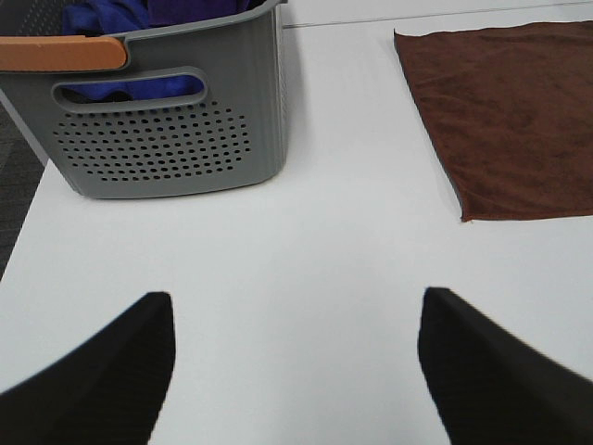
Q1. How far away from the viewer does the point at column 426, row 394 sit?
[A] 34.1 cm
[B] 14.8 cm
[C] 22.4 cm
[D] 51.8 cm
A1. A

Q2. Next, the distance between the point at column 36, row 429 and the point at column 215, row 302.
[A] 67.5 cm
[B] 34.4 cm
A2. B

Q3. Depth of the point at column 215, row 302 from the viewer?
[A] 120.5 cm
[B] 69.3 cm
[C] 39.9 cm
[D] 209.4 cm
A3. C

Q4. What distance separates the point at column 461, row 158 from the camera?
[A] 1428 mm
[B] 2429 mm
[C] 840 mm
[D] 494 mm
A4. D

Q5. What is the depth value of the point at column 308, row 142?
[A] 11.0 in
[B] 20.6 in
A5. B

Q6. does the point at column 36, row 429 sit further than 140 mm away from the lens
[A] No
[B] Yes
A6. A

